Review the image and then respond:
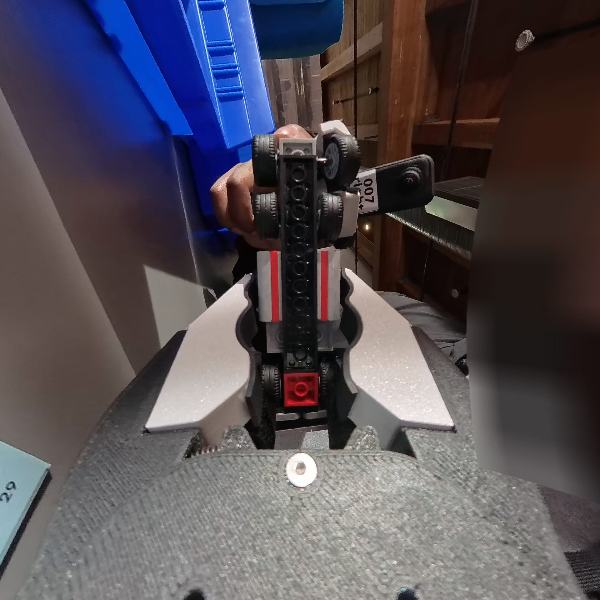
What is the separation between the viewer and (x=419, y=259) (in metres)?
4.41

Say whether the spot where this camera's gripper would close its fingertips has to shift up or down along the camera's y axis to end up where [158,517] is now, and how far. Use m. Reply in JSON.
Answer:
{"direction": "down", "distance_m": 0.054}

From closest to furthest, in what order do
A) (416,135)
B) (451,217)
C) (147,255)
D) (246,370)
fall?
1. (246,370)
2. (147,255)
3. (451,217)
4. (416,135)

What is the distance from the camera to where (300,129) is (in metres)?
0.21

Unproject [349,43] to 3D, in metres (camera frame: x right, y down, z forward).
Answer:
(0.975, -5.055, 4.957)

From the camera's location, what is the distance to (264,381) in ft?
0.37

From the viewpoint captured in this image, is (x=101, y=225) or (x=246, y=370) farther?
(x=101, y=225)

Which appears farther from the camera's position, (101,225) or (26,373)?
(101,225)

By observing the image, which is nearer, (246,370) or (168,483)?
(168,483)

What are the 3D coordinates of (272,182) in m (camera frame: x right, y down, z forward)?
(-0.012, -0.052, 0.111)

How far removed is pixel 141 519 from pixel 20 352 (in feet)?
0.18

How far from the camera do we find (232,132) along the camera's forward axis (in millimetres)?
252

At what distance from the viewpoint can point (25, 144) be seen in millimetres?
81

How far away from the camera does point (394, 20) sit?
2.81m

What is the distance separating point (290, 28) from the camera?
1.276 ft

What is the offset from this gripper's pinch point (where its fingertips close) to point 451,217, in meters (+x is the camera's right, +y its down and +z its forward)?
(1.270, -0.670, 1.955)

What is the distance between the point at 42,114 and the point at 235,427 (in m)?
0.13

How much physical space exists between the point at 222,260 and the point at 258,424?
0.34m

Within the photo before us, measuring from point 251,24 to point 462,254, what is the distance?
7.994 ft

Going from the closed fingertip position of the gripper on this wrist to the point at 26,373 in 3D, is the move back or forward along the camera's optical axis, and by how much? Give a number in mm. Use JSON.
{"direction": "back", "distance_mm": 86}

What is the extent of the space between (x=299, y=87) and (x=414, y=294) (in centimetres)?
378.0

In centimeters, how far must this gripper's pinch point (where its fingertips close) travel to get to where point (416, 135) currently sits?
427.6

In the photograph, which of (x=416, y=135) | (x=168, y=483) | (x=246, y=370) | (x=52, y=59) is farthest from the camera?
(x=416, y=135)

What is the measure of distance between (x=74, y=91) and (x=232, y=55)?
0.694 feet

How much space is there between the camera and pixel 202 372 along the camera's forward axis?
7.6 cm

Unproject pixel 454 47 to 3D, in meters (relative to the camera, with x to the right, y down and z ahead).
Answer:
(1.782, -2.906, 2.903)

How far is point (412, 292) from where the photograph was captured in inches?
175.71
